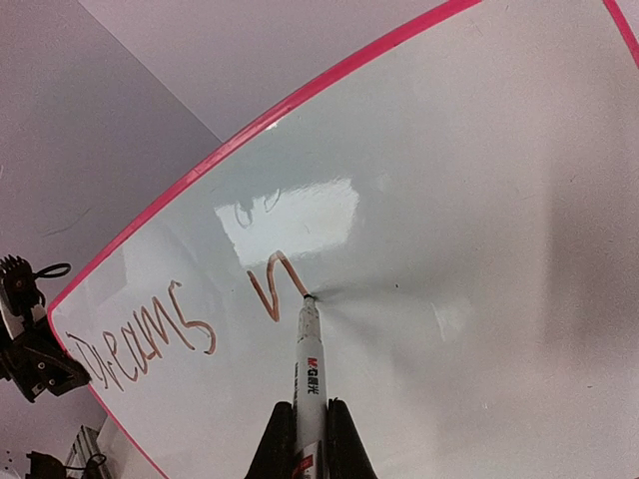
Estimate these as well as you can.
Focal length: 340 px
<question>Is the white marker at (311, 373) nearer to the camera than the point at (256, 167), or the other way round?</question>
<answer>The white marker at (311, 373).</answer>
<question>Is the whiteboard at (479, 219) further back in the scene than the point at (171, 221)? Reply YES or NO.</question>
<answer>NO.</answer>
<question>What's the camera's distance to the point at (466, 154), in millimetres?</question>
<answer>114 millimetres.</answer>
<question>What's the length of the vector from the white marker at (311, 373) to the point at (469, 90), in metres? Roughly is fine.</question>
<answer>0.11 metres.</answer>
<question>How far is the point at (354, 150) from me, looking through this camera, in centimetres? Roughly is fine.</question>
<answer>12 centimetres.</answer>
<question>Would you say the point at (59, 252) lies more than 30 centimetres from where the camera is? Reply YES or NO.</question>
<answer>YES.</answer>
